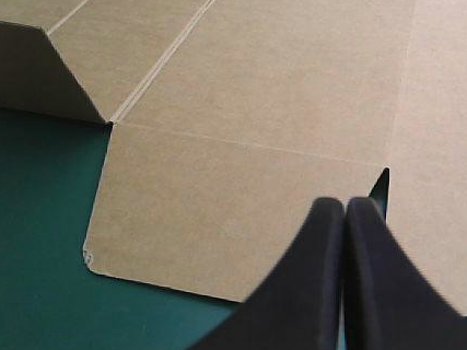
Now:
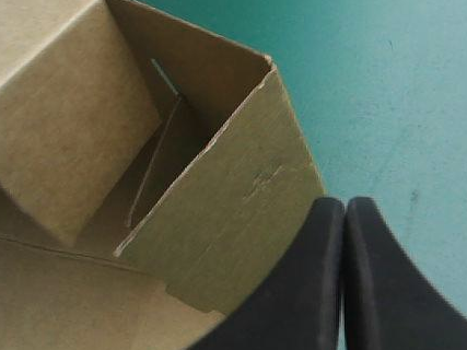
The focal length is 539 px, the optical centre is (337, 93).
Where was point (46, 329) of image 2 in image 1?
[113, 112]
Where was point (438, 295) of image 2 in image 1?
on the gripper
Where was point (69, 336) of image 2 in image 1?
[138, 119]
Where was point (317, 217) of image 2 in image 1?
on the gripper
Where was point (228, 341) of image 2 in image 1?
on the gripper
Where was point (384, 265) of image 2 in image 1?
on the gripper
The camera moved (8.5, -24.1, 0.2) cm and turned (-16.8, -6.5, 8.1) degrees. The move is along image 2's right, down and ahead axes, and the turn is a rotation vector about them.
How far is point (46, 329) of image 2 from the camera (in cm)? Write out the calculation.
In image 1: (113, 112)
Lens distortion: small
With the camera's turn undone = (113, 112) rotated by (16.8, 6.5, -8.1) degrees = (171, -19)
Shift in y = -19 - 329 = -348 px
Pixels from centre = -19 - 93 = -112 px
Depth = (focal length * move down - pixels from centre * move ahead) / shift = (539 * (-24.1) - (-112) * 0.2) / (-348) = (-12989.9 - (-22.4)) / (-348) = -12967.5 / (-348) = 37.3 cm
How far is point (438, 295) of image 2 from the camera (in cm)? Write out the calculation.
In image 1: it moves with the camera, so can't triangulate
Estimated depth: about 8.1 cm
